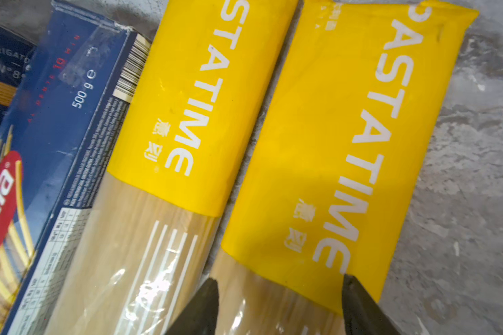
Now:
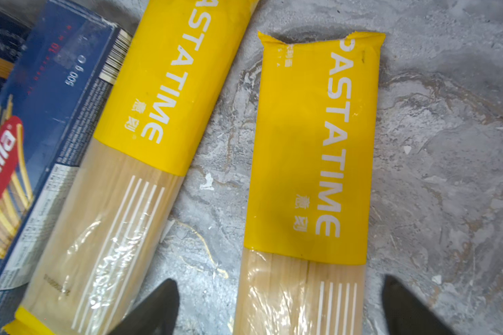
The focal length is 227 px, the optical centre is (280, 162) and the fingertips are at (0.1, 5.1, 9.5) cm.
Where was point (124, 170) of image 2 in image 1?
[145, 214]
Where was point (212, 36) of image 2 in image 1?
[251, 29]
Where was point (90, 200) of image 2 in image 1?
[104, 255]
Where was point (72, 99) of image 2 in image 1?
[80, 125]
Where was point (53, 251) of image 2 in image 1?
[61, 319]
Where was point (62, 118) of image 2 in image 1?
[69, 150]
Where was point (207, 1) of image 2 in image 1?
out of view
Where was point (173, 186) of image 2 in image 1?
[208, 232]
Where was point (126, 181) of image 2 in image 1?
[147, 229]
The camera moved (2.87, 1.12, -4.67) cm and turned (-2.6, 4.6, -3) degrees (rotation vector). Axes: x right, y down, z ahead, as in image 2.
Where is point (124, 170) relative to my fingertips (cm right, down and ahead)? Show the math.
Same point in image 1: (145, 214)
Lens distortion: small, but non-square pixels can throw off triangulation
Depth: about 16.6 cm
Right of the camera = (x - centre x) * depth / focal length = (124 - 280) * 16.6 / 227 = -11.4 cm
Down from the camera = (y - centre y) * depth / focal length = (170 - 162) * 16.6 / 227 = 0.6 cm
Offset = (right, down, depth) - fingertips = (-11.4, 0.6, 16.6) - (0.1, 5.1, 9.5) = (-11.5, -4.5, 7.1) cm
Between the fingers? no
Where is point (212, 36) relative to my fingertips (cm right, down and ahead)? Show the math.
Same point in image 1: (251, 29)
Lens distortion: small
Corrected for the turn = (251, 29) rotated by (2.6, -4.6, 3) degrees = (239, 11)
Parallax in x = 239 - 212 = 27 px
Pixels from centre = 239 - 280 = -41 px
Depth = (focal length * move right - pixels from centre * move ahead) / parallax = (227 * 2.87 - (-41) * (-4.67)) / 27 = (651.49 - 191.47) / 27 = 460.02 / 27 = 17.0 cm
Right of the camera: about -5.1 cm
Down from the camera: about -8.8 cm
Offset = (right, down, depth) - fingertips = (-5.1, -8.8, 17.0) - (0.1, 5.1, 9.5) = (-5.2, -13.9, 7.5) cm
Between the fingers? no
